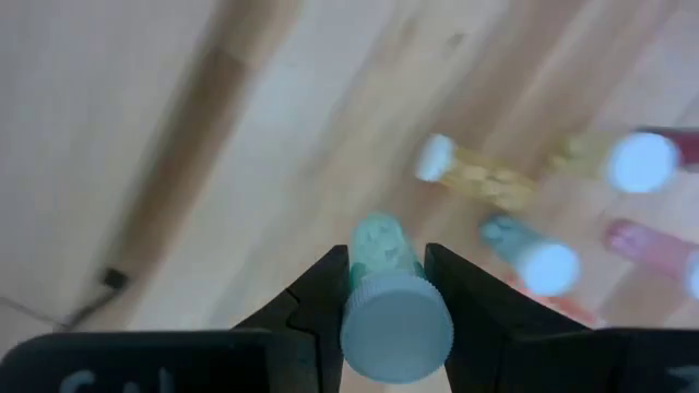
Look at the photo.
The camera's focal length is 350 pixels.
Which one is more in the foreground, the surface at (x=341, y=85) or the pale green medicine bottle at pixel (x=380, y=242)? pale green medicine bottle at pixel (x=380, y=242)
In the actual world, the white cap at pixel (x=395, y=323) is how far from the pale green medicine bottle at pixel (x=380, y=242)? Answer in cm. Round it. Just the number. 3
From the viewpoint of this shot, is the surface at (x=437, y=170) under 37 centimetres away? yes
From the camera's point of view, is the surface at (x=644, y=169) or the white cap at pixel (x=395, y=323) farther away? surface at (x=644, y=169)
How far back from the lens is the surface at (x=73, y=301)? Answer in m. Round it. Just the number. 0.20
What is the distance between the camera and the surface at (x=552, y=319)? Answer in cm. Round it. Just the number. 6
